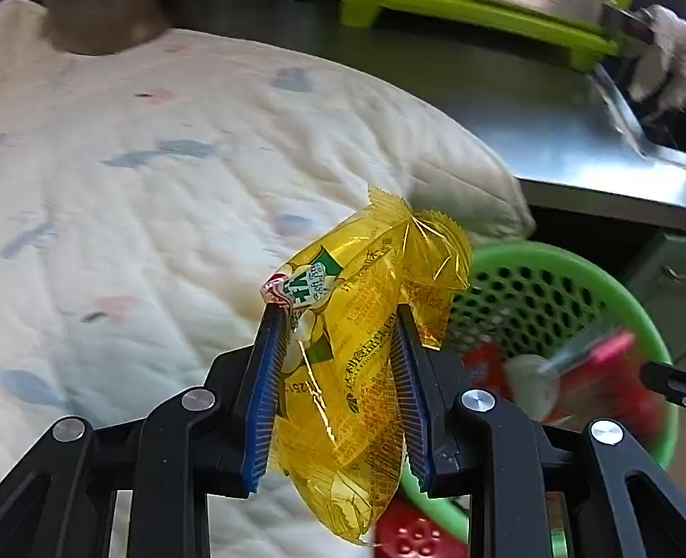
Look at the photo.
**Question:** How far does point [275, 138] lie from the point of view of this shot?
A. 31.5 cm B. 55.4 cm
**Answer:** A

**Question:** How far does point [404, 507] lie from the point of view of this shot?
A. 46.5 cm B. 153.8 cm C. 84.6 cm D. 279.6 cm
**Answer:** A

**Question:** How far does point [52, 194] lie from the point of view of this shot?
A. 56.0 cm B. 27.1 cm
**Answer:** B

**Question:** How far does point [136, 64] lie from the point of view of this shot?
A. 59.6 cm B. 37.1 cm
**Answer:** B

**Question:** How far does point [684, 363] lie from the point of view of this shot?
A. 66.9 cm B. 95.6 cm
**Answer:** A

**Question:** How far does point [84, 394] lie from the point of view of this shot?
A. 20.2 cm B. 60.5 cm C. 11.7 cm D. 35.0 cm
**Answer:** A

